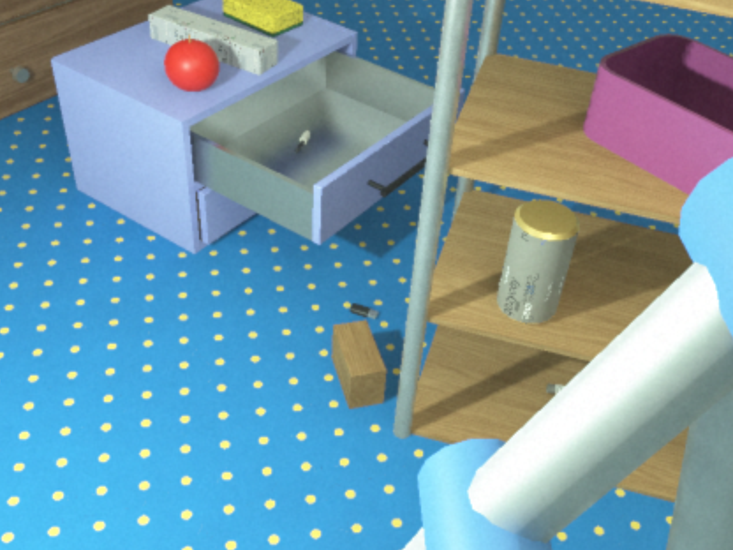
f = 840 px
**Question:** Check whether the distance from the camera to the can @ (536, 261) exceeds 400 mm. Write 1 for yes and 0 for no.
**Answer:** 1

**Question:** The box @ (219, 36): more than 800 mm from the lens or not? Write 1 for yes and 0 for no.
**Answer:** 1

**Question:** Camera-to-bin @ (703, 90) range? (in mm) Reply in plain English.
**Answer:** Its depth is about 852 mm.

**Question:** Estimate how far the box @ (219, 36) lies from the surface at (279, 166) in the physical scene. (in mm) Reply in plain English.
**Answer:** Just about 204 mm.

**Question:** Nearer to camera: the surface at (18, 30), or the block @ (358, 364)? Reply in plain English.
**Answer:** That's the block @ (358, 364).

